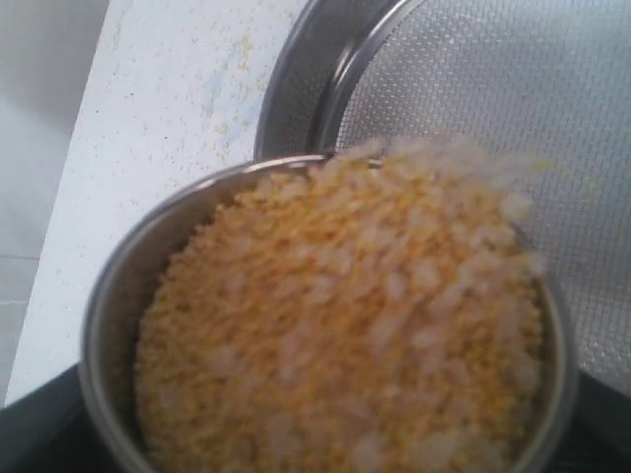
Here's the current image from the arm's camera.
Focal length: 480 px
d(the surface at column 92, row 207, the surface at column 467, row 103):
0.31 metres.
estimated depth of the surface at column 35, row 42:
0.44 metres.
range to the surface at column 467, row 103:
0.22 metres.
